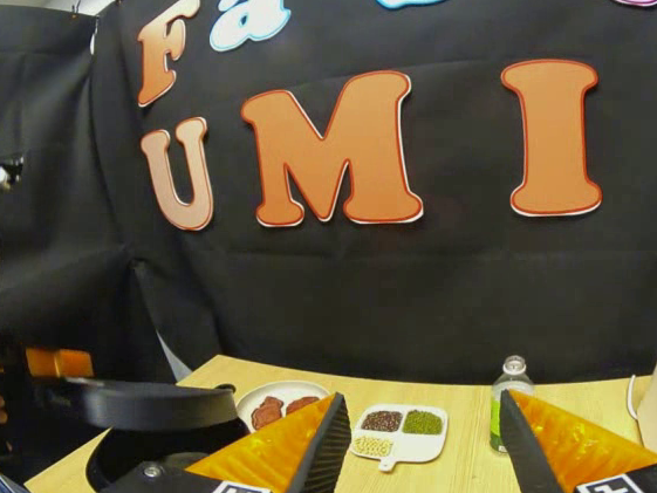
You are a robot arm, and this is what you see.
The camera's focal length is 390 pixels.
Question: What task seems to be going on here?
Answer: Someone seems to be preparing or cooking food with a pan, using a hand-held or robot gripper.

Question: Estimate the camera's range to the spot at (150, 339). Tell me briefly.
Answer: Somewhere near 47.0 inches.

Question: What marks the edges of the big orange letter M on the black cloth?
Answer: A darker reddish outline

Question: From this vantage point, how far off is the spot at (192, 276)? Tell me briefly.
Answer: Roughly 38.2 inches from the viewpoint.

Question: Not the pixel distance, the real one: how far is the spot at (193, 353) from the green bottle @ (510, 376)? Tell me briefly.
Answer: ~37.7 inches

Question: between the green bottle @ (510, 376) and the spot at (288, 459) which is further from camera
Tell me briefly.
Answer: Probably the green bottle @ (510, 376).

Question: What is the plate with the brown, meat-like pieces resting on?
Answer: The light wooden table

